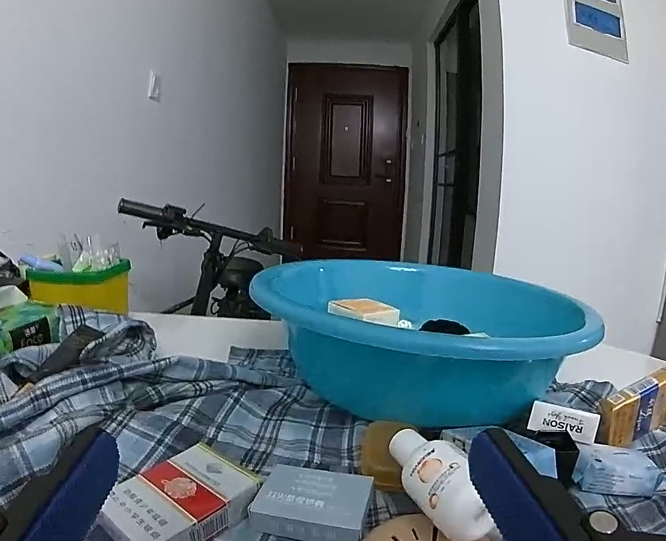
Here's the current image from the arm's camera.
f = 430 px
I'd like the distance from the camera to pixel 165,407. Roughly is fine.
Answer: approximately 30 cm
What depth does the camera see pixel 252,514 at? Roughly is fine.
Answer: approximately 20 cm
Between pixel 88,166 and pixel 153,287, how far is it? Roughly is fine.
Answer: approximately 59 cm
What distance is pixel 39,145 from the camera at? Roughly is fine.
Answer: approximately 75 cm
